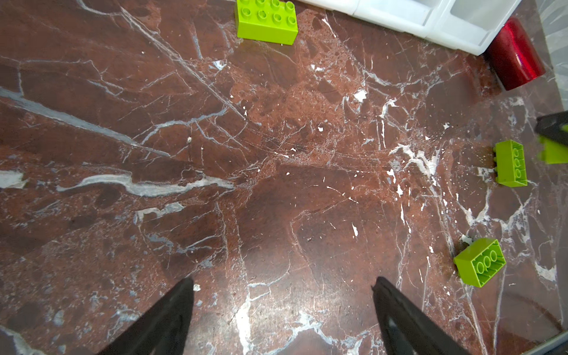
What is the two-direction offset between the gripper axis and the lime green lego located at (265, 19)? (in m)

left: 0.015 m / up: 0.131 m

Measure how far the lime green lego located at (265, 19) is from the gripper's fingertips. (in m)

0.226 m

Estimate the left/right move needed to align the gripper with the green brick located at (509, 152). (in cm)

right: 35.5 cm

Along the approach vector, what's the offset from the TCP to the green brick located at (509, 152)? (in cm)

22.5 cm

